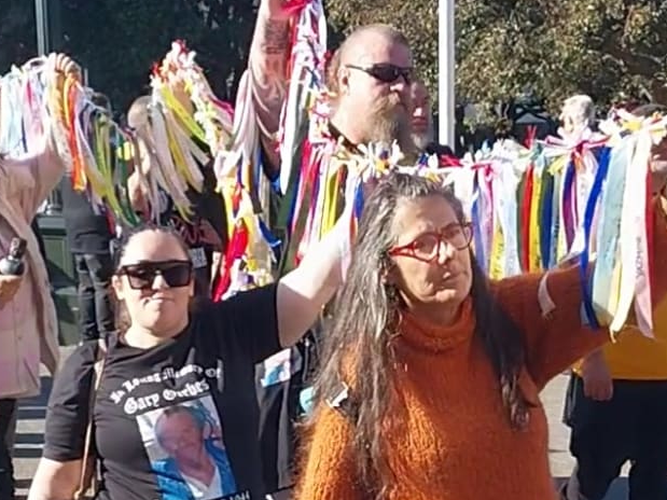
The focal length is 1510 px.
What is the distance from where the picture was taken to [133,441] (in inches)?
141

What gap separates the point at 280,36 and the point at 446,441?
1.86m

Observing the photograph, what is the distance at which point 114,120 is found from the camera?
6981 mm

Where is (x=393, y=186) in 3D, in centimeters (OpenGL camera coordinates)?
(13, 13, -321)

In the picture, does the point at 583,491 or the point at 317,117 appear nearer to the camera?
the point at 317,117

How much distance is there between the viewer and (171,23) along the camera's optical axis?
31.9m

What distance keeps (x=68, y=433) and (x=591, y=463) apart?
2.78m

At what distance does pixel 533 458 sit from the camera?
10.2 feet

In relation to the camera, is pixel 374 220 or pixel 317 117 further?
pixel 317 117

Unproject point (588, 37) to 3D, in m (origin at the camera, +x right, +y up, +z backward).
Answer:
(2.93, 2.44, -17.27)

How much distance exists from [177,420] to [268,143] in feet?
4.20

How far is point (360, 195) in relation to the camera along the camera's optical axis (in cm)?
398

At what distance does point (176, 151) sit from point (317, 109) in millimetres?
1676

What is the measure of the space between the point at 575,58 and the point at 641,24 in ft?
3.08

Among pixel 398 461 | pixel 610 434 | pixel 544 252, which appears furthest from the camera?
pixel 610 434

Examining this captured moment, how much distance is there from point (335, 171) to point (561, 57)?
1382 cm

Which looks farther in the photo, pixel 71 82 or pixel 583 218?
pixel 71 82

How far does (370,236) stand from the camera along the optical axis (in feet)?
10.3

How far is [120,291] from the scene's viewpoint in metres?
3.69

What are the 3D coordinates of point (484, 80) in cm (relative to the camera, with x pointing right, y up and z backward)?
(186, 209, -1857)

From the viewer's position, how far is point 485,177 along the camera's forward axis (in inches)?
176

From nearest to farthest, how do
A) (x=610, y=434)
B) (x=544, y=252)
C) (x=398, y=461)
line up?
(x=398, y=461), (x=544, y=252), (x=610, y=434)

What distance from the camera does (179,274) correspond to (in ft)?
11.9
